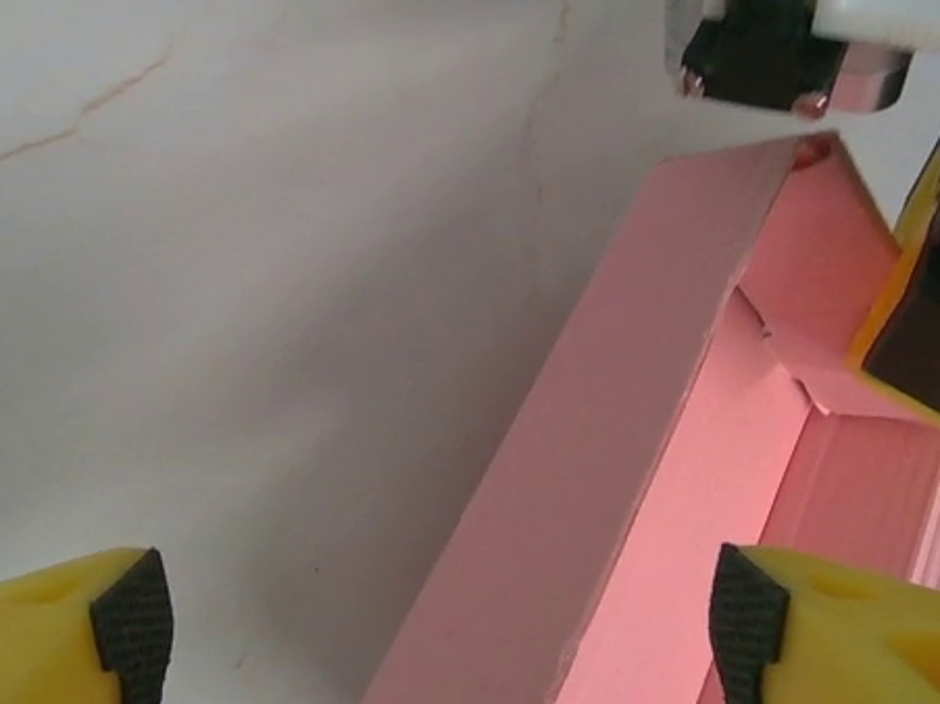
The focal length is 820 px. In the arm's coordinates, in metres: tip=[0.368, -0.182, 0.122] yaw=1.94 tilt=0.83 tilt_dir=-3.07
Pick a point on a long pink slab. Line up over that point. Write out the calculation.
Long pink slab: at (465, 686)
Spot straight below the gripper: (308, 580)
Offset right in the image ≈ 0.016 m
Offset up in the image ≈ -0.016 m
Image right, in the arm's axes = (cos(yaw), sin(yaw)) = (cos(1.94), sin(1.94)) = (-0.361, 0.933)
Image up, in the arm's axes = (-sin(yaw), cos(yaw)) = (-0.933, -0.361)
Move = offset right × image right + offset up × image up = 0.016 × (-0.361, 0.933) + (-0.016) × (-0.933, -0.361) = (0.009, 0.021) m
Goal = tip + move = (0.368, -0.182) + (0.009, 0.021) = (0.377, -0.161) m
Distance to move = √(0.009² + 0.021²) = 0.023 m
Lined up already (within 0.02 m)? 0.023 ≥ 0.02, so no
